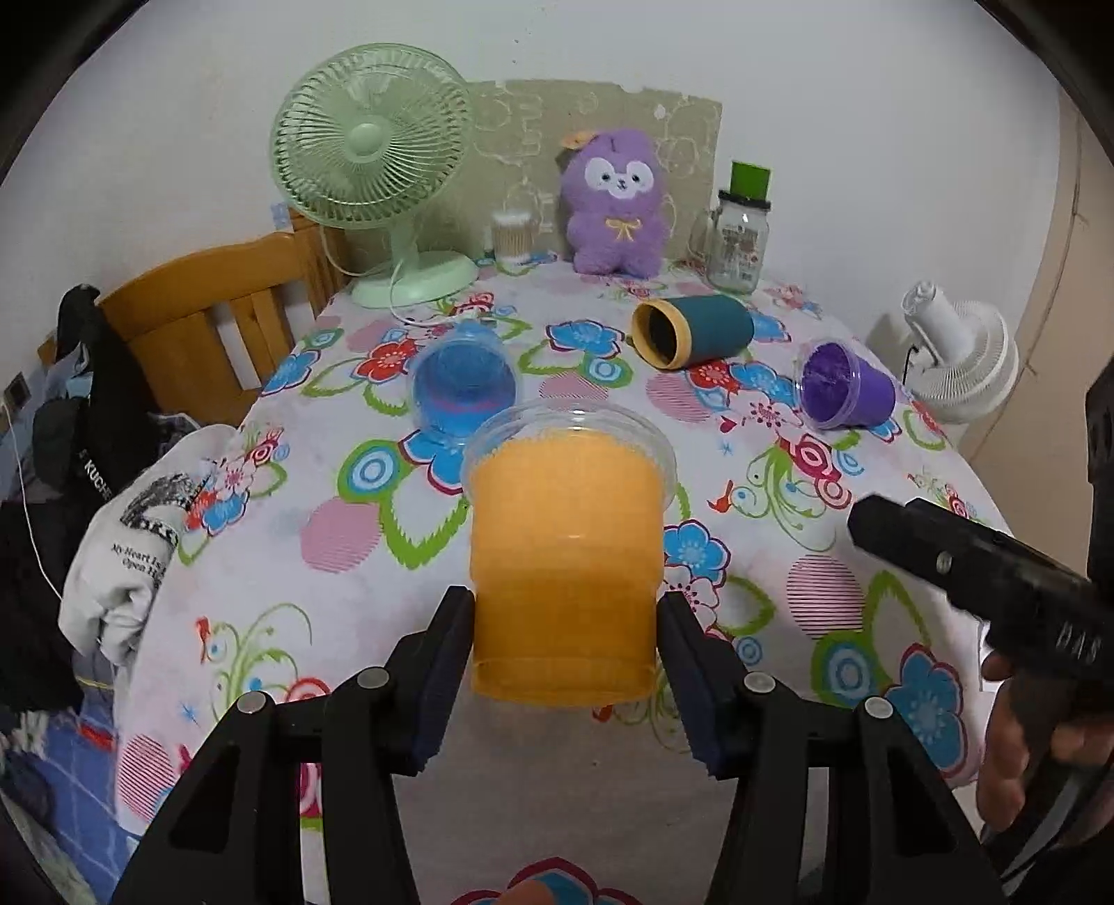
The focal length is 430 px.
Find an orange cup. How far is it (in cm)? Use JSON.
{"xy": [565, 557], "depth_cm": 10.6}
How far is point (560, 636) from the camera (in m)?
0.100
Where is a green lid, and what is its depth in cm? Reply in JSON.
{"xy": [751, 180], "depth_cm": 39.4}
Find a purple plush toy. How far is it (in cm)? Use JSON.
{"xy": [613, 202], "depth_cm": 45.5}
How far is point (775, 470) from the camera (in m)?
0.274
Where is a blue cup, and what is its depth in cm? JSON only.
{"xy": [465, 388], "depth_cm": 30.2}
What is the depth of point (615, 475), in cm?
11.5
